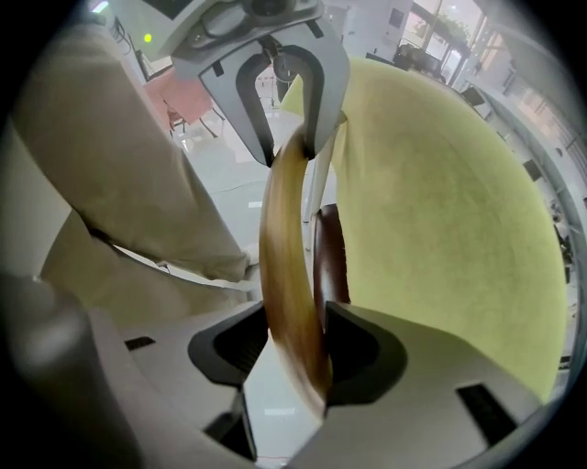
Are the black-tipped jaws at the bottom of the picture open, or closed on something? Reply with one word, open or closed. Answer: Closed
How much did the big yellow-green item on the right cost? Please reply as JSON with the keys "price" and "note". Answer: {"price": null, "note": "The photo doesn't show what it cost, so I can't tell."}
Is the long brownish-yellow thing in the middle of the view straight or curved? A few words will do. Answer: Slightly curved
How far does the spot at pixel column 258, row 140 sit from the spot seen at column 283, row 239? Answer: The distance is about 8.8 centimetres.
